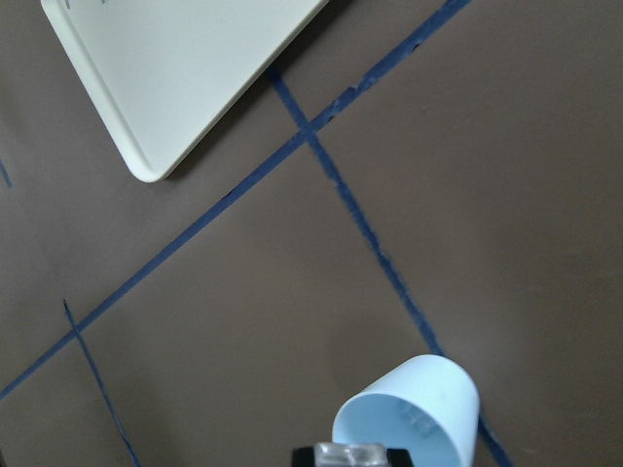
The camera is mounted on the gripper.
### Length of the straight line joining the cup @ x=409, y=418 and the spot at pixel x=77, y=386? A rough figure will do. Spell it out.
Forty-four centimetres

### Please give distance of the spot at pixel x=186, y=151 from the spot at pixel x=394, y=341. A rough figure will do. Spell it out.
Twenty-three centimetres

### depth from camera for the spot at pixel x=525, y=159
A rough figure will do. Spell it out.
Twenty-seven centimetres

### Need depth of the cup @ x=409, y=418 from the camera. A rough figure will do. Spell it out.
Thirty-one centimetres

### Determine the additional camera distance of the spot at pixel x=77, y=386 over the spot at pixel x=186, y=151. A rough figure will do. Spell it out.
Sixteen centimetres

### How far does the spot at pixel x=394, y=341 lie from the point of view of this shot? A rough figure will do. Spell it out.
Thirty-three centimetres

